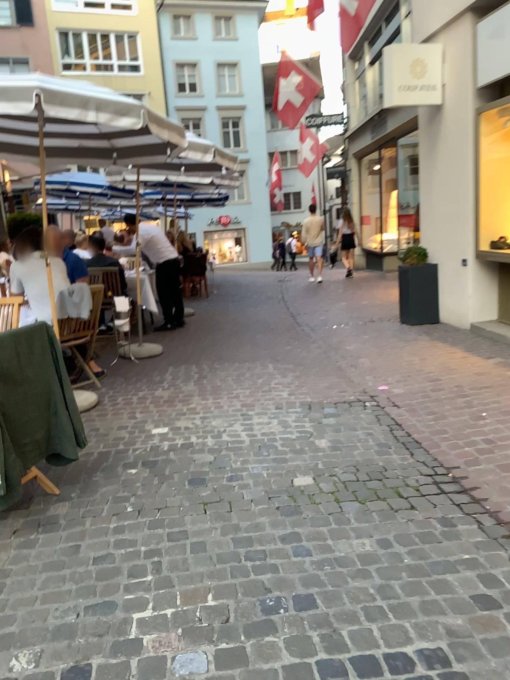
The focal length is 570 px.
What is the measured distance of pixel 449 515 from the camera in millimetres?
2498

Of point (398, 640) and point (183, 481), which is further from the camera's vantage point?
point (183, 481)

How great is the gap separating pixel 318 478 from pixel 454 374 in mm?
2057

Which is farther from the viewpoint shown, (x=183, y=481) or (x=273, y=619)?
(x=183, y=481)

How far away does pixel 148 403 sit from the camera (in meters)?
4.23

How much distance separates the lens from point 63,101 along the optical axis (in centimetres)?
314

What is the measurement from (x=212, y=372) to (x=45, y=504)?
95.1 inches

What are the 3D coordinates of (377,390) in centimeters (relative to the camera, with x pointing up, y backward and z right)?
(-44, -430, 93)

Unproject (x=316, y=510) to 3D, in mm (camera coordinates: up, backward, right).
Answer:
(-806, -2576, 283)

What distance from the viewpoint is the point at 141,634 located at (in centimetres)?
180

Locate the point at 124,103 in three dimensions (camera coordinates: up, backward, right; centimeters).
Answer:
(133, -329, -75)

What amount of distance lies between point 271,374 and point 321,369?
17.6 inches

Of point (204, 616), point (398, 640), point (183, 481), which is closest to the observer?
point (398, 640)

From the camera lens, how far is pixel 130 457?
128 inches

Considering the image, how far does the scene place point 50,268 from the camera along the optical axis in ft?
14.9

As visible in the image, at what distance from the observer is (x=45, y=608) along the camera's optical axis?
197 centimetres

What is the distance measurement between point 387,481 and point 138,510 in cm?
123

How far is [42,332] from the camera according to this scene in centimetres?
266

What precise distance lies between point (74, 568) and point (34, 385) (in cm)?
83

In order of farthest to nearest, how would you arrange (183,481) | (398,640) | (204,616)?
(183,481)
(204,616)
(398,640)

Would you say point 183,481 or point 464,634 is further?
point 183,481

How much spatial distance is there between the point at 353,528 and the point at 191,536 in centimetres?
68

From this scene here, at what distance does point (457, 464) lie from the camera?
2986 millimetres
